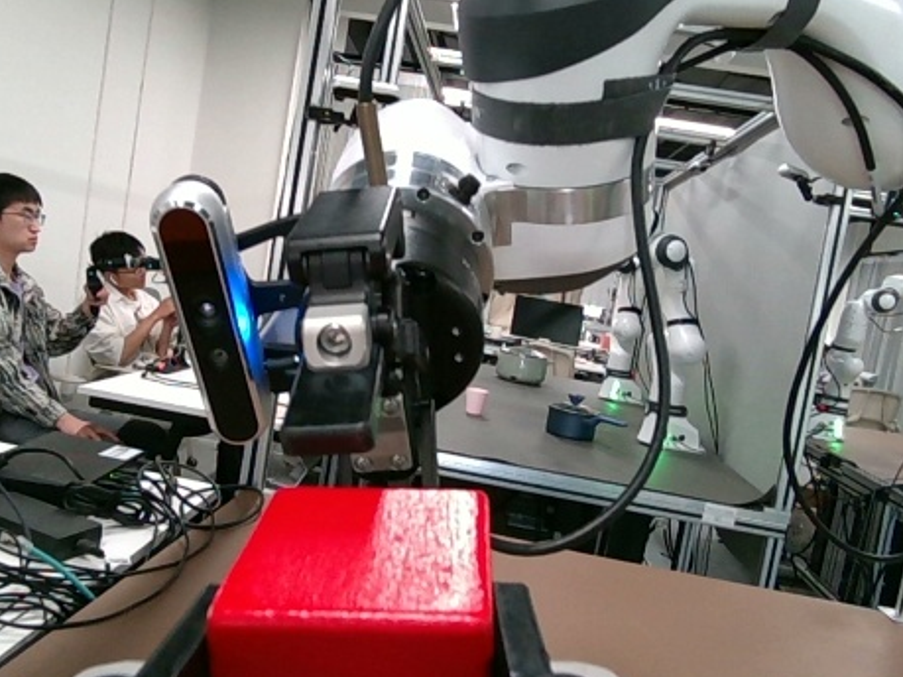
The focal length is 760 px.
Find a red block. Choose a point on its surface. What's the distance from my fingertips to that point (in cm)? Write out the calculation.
Where the fingertips would meet: at (361, 623), depth ≈ 16.4 cm
Red block: at (353, 616), depth ≈ 13.4 cm
Ahead = object depth − fingertip depth = 13.4 − 16.4 = -3.0 cm
Right of the fingertips ≈ 0.0 cm
Down from the fingertips ≈ -1.3 cm
Total distance = √(ahead² + right² + down²) = √((-3.0)² + 0.0² + (-1.3)²) = 3.3 cm
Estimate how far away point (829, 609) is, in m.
1.281
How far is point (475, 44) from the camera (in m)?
0.383
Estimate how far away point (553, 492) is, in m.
1.973
